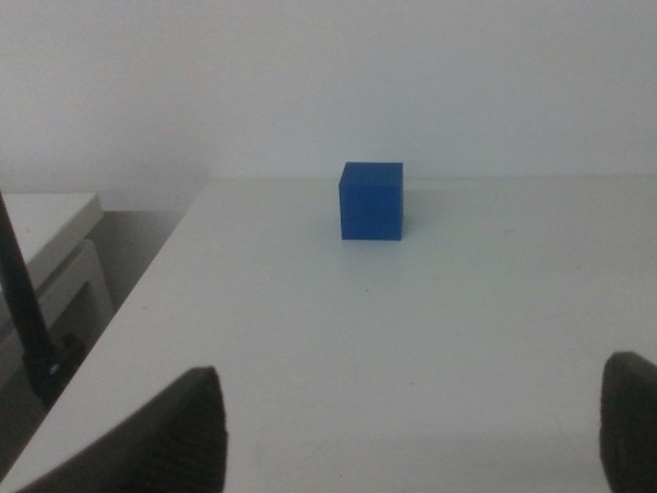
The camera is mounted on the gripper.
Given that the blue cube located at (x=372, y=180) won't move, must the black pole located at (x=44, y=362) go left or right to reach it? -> right
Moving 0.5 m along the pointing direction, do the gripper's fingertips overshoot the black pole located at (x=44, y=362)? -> yes
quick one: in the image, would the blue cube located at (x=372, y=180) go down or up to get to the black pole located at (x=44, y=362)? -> down
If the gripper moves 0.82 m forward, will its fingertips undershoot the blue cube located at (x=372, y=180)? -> no
